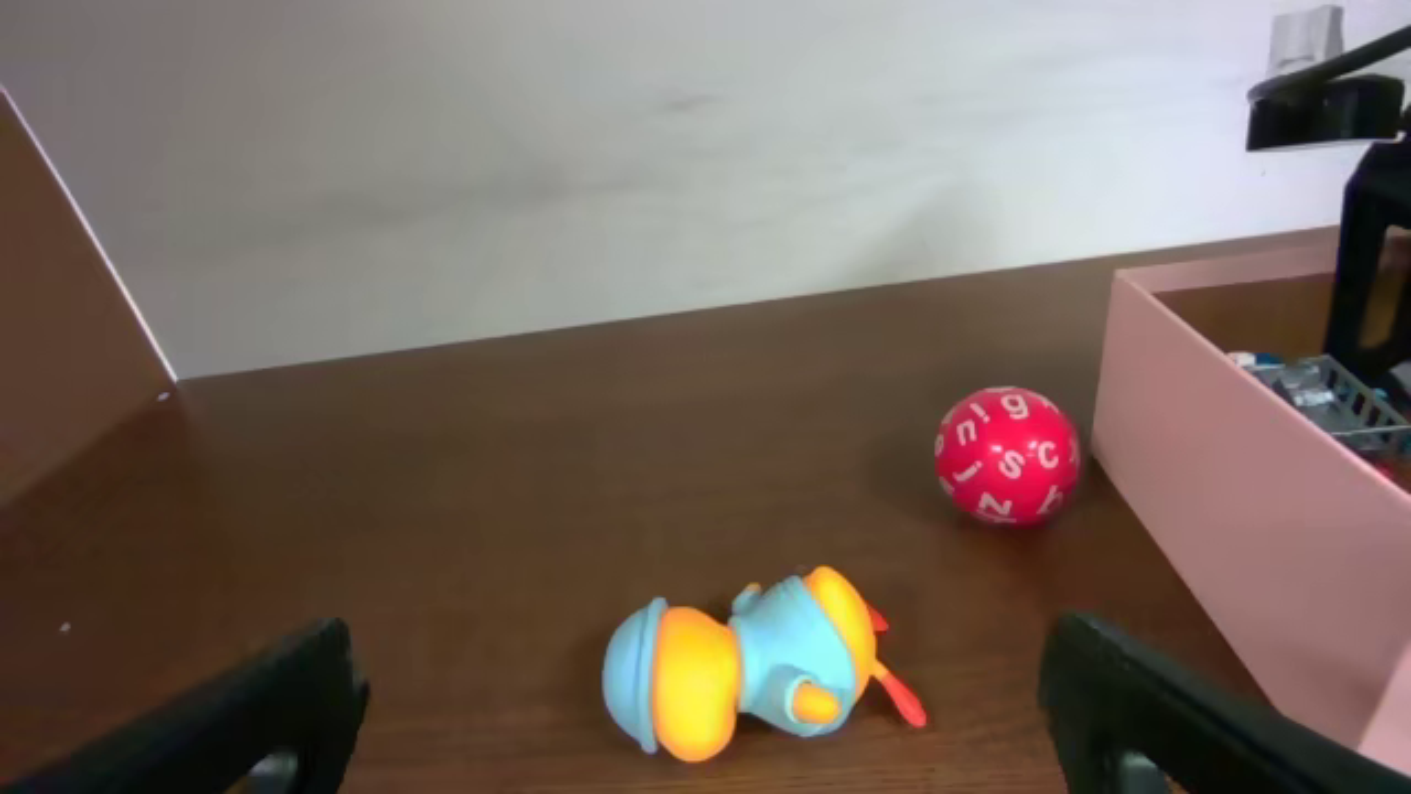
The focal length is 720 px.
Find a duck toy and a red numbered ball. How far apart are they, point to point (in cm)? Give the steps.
Duck toy: at (781, 664), depth ≈ 24.8 cm
Red numbered ball: at (1006, 440), depth ≈ 31.9 cm
Difference across the image ≈ 13.1 cm
Depth difference = 31.9 − 24.8 = 7.1 cm
Straight-line distance = √(difference across the image² + depth difference²) = √(13.1² + 7.1²) = 14.9 cm
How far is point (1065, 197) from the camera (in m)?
0.577
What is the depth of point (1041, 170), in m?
0.567
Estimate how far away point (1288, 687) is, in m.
0.242
